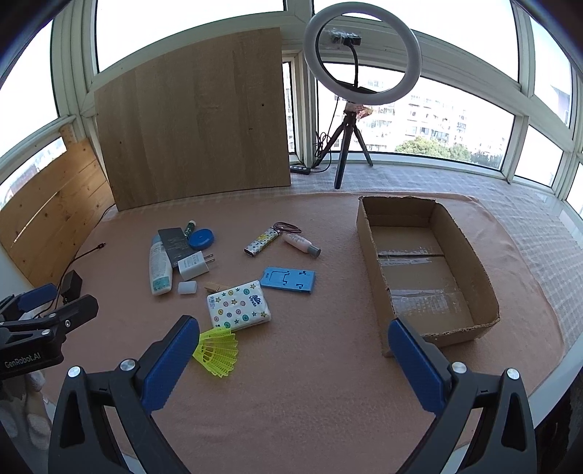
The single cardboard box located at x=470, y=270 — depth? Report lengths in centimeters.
It's roughly 27 cm from the lens.
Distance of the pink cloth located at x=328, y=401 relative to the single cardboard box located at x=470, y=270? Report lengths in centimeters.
They're about 28 cm apart.
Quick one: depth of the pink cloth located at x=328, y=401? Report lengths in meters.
0.21 m, roughly.
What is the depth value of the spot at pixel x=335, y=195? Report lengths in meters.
Depth: 0.50 m.
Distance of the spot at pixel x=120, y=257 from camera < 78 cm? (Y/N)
Y.
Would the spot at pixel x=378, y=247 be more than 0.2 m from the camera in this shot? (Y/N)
Y.
